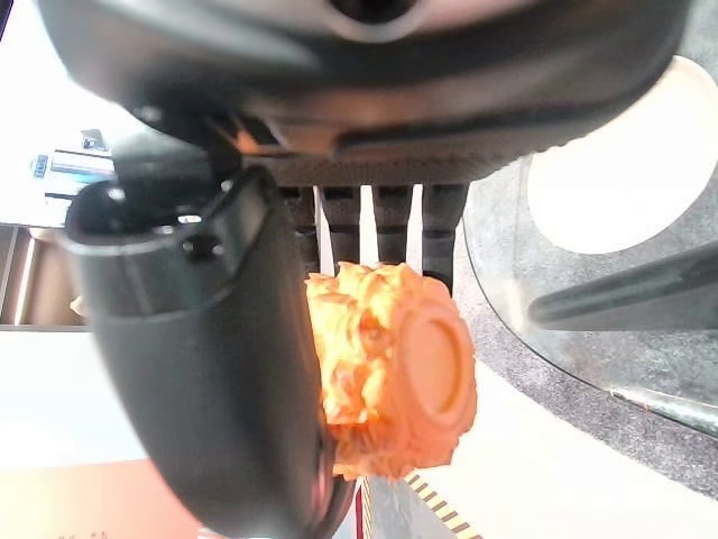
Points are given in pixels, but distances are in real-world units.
**What is the Euclidean distance between the spot at pixel (439, 398) and the spot at pixel (210, 467)? Answer in a sentence.**
That's roughly 69 mm.

**Looking at this photo, what's the depth of the spot at pixel (210, 467)? Tell me briefly.**
Roughly 64 mm from the viewpoint.

**Find the depth of the spot at pixel (460, 359). Tell me briefly.**
Maybe 116 mm.

**How far into the scene is the spot at pixel (235, 400), counting from the camera? Tell me briefly.**
Depth: 61 mm.

**quick q: the spot at pixel (439, 398) farther from cam than the spot at pixel (135, 275)? Return a boolean.**
true

**From the camera, how far is the spot at pixel (110, 44)? Tell me briefly.**
About 43 mm.

**Range to the spot at pixel (186, 420)? Tell me briefly.**
Roughly 60 mm.

